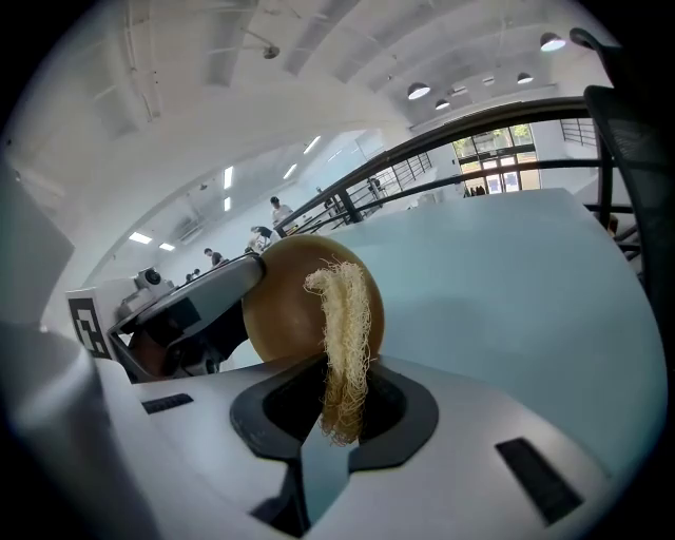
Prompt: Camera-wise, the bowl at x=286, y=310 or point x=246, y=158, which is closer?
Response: That's the bowl at x=286, y=310.

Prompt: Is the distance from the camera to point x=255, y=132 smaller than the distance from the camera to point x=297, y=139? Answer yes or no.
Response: yes

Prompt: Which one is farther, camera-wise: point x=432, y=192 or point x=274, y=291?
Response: The more distant is point x=432, y=192.

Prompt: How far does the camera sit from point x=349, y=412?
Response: Looks like 7.6cm.

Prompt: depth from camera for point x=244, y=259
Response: 11.1cm, roughly.

